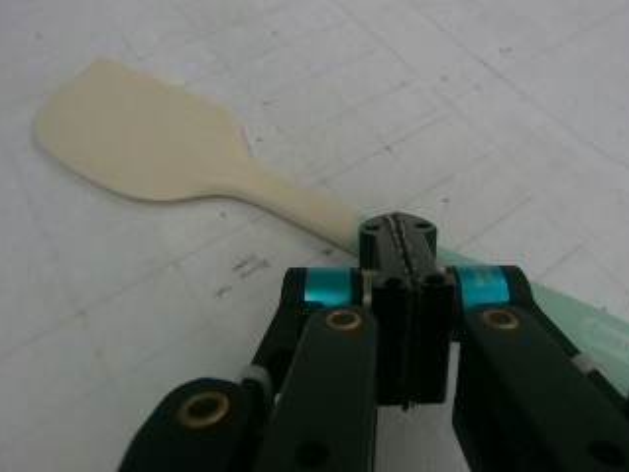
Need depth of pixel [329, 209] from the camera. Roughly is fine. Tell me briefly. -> Approximately 12 cm.
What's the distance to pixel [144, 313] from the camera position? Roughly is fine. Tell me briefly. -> It's about 11 cm away.
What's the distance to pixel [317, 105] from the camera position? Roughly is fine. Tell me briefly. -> 14 cm.
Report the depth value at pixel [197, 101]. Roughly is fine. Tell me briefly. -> Roughly 14 cm.
